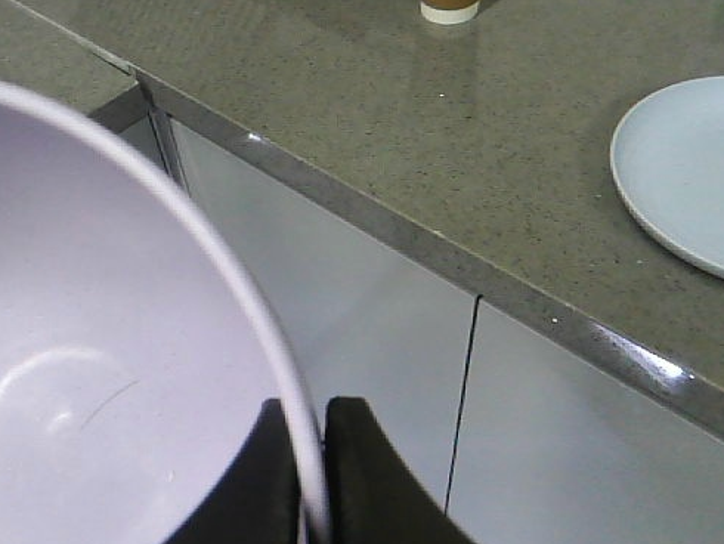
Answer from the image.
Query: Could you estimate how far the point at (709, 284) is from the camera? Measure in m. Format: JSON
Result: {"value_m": 0.521}
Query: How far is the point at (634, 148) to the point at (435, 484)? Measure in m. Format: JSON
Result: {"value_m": 0.500}
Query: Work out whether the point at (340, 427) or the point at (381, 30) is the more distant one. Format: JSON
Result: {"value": "point at (381, 30)"}
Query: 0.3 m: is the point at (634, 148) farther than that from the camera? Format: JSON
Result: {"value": true}
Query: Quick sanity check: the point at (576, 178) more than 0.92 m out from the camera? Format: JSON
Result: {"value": false}
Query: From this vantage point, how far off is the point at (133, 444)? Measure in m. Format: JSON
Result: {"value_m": 0.154}
